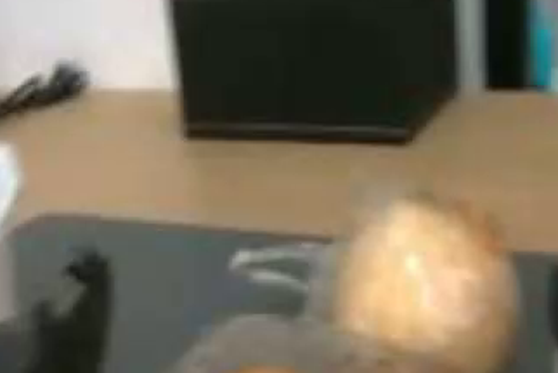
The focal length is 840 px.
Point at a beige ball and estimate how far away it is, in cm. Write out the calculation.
Location: (425, 274)
Edges: (349, 245), (517, 314)
Apparent size = √((517 - 349)² + (314 - 245)²) = 182 px
True size ≈ 7.1 cm
Depth = focal length · true size / apparent size = 840 · 7.1 / 182 = 32.8 cm
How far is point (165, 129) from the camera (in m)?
0.704
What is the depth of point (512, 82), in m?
0.811
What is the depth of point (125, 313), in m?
0.438
